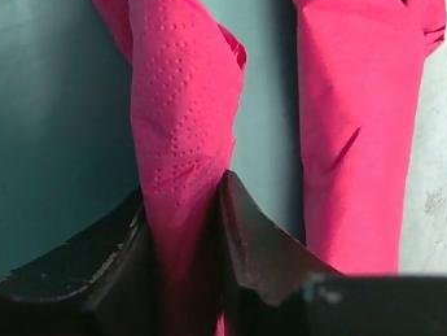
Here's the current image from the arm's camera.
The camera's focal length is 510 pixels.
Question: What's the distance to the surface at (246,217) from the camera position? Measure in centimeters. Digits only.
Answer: 10.5

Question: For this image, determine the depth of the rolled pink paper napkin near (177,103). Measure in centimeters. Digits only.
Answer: 10.7

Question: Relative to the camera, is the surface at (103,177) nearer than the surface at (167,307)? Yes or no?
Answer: No.

